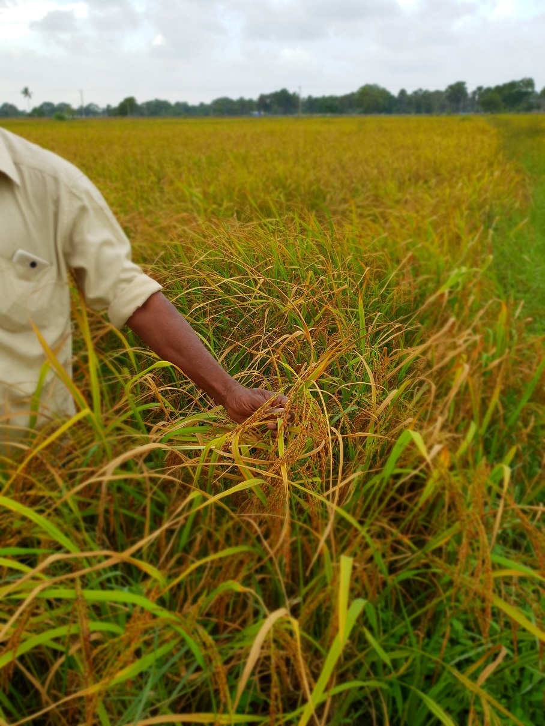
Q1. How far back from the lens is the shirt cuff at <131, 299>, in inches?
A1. Looks like 48.0 in.

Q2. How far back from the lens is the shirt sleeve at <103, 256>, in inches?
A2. Looks like 58.0 in.

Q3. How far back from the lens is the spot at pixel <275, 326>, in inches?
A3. Looks like 37.1 in.

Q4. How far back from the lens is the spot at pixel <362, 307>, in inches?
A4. Looks like 38.8 in.

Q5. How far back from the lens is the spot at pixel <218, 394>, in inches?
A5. Looks like 36.8 in.

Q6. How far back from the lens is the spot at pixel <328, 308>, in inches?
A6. Looks like 37.7 in.

